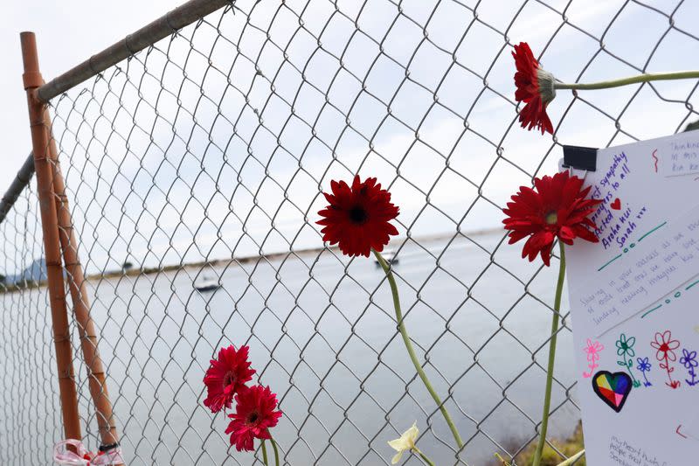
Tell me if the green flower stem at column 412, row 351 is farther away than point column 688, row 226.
yes
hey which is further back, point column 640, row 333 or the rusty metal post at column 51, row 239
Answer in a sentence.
Between the rusty metal post at column 51, row 239 and point column 640, row 333, the one that lies farther from the camera is the rusty metal post at column 51, row 239.
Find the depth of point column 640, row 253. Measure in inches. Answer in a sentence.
Measured from the camera, point column 640, row 253 is 28.3 inches away.
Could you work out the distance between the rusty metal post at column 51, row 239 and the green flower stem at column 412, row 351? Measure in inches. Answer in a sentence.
The distance separating the rusty metal post at column 51, row 239 and the green flower stem at column 412, row 351 is roughly 41.0 inches.
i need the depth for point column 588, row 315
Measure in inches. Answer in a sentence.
In camera coordinates, point column 588, row 315 has a depth of 30.2 inches.
